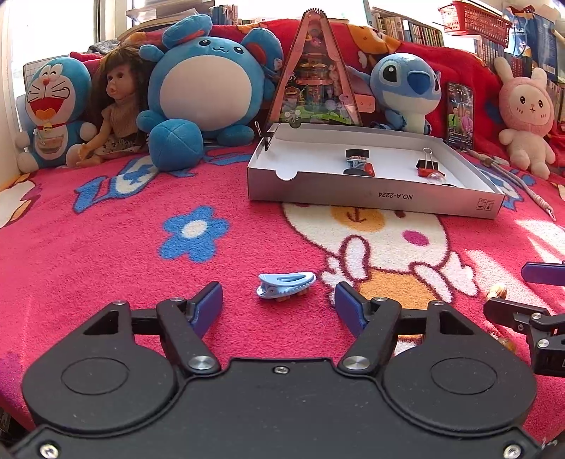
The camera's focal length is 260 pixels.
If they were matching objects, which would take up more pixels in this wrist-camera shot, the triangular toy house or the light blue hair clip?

the light blue hair clip

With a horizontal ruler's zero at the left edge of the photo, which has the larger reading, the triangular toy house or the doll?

the triangular toy house

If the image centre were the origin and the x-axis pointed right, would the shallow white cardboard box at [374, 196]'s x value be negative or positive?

positive

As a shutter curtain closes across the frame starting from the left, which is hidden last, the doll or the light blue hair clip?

the light blue hair clip

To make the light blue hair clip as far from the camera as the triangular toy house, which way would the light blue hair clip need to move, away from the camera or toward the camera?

away from the camera

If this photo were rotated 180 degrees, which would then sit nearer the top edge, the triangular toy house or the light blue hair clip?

the light blue hair clip

